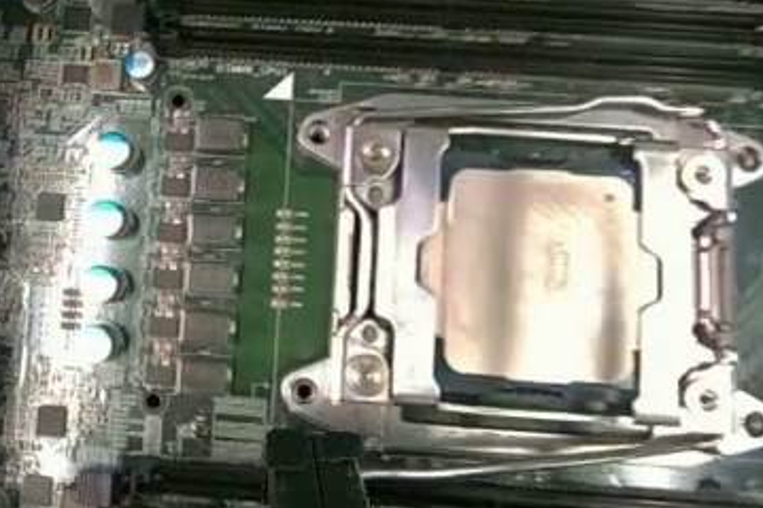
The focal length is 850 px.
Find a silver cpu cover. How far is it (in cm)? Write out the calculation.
Position in the image: (379, 264)
Edges: (531, 107), (531, 470)
Size in the image = 470 - 107 = 363 px
True size ≈ 7.7 cm
Distance from the camera = focal length · true size / size in the image = 850 · 7.7 / 363 = 18.0 cm
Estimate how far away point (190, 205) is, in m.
0.186
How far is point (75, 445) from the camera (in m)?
0.180
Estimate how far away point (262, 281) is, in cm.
18.3
